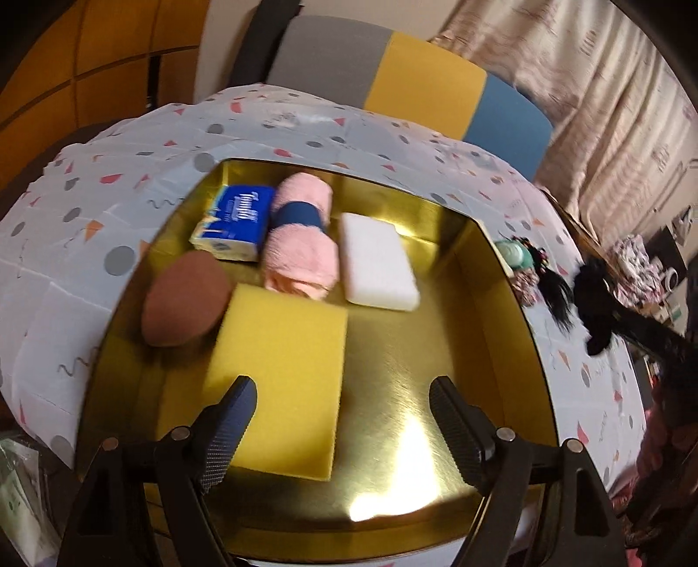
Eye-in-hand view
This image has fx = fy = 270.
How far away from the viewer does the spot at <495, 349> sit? Approximately 8.4 in.
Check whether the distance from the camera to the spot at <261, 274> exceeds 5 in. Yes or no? Yes
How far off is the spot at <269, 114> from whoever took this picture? It's 16.9 in away.
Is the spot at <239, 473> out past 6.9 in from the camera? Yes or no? No
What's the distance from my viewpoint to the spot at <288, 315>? Somewhere near 5.9 in.
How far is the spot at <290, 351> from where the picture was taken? Close to 5.5 in.
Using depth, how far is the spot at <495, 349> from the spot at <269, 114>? Somewhere around 21.9 in.
